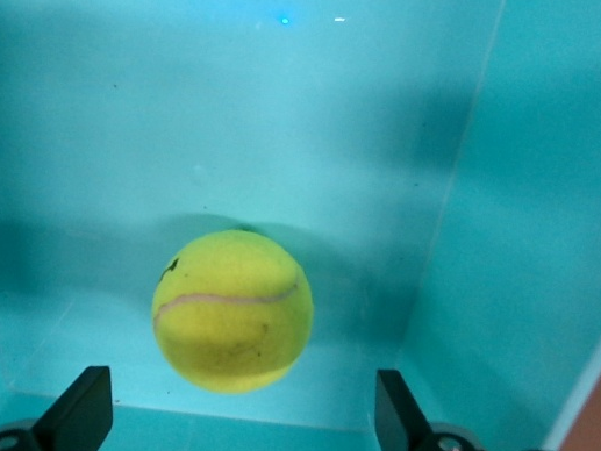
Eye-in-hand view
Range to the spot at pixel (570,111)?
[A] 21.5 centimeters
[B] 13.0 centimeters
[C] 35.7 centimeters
[B] 13.0 centimeters
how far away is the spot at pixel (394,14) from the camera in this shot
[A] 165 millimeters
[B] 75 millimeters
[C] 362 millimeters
[A] 165 millimeters
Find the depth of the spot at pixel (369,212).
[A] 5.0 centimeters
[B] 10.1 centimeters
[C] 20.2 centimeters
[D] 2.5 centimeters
[C] 20.2 centimeters
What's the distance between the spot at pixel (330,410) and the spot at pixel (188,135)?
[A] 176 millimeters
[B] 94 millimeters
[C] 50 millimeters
[A] 176 millimeters
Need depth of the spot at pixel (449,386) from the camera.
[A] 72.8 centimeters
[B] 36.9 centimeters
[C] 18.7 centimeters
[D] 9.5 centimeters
[C] 18.7 centimeters
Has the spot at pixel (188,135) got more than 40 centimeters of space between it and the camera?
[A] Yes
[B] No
[B] No
